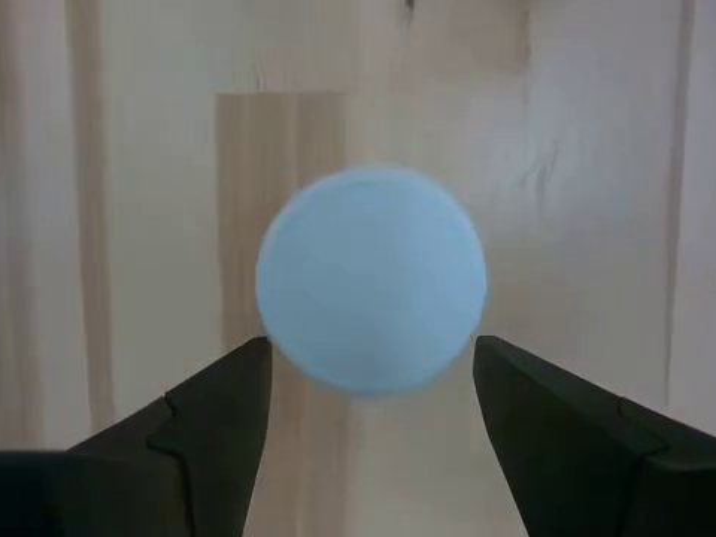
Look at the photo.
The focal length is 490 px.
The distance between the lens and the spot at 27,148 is 5.5 in.
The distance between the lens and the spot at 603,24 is 5.4 in.
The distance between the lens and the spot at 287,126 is 5.5 in.
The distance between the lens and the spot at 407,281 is 2.9 in.
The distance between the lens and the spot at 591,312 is 5.7 in.
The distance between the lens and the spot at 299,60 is 5.4 in.
